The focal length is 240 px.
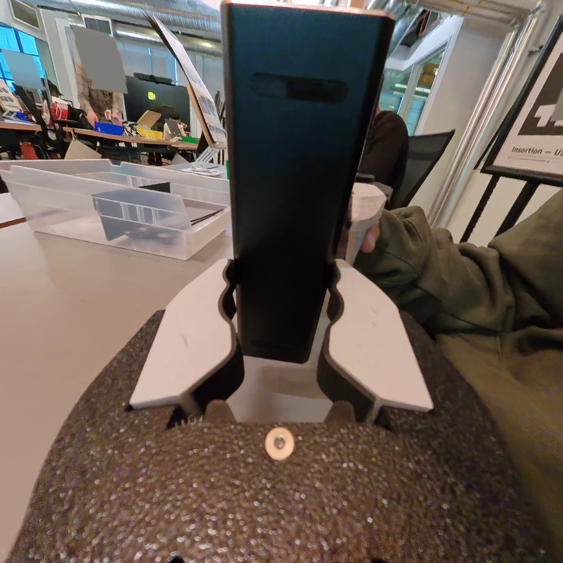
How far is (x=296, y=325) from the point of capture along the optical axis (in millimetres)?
135

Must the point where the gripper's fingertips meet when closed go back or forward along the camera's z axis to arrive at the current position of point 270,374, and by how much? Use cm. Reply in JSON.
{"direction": "forward", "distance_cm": 6.8}

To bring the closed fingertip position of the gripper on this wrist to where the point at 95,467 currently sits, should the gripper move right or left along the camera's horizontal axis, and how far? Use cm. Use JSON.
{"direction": "left", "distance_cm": 3.8}

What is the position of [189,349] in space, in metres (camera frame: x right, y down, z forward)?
(-0.029, 0.021, 0.074)

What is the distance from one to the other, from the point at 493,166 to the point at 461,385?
2.766 feet

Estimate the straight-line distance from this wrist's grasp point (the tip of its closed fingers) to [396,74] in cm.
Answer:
616.1

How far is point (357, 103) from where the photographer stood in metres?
0.076

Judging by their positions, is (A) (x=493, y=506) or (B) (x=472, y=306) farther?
(B) (x=472, y=306)

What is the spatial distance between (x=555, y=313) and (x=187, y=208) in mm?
601

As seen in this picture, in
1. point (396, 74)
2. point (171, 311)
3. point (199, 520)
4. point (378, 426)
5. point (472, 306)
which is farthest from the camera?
point (396, 74)

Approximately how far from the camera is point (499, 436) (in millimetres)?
180

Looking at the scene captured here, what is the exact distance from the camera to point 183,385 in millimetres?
64

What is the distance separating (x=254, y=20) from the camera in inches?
2.65

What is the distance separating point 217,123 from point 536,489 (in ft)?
4.774

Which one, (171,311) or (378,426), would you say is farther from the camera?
(171,311)

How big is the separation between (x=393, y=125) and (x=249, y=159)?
3.757 feet

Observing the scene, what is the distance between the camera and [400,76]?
14.472ft

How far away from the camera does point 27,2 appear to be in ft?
15.215

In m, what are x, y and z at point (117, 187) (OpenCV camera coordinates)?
(-0.223, -0.127, 0.321)

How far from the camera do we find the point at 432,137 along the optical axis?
3.469ft

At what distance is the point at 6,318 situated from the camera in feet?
0.732

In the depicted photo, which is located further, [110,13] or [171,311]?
[110,13]

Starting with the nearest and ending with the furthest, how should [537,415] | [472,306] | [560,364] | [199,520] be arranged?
1. [199,520]
2. [537,415]
3. [560,364]
4. [472,306]

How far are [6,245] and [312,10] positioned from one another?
48.8 centimetres

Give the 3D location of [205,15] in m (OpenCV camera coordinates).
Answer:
(-1.349, -4.740, 4.203)

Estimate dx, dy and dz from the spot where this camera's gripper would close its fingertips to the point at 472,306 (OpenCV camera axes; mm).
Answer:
(215, 39, 122)

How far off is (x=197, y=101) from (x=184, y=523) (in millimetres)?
1259
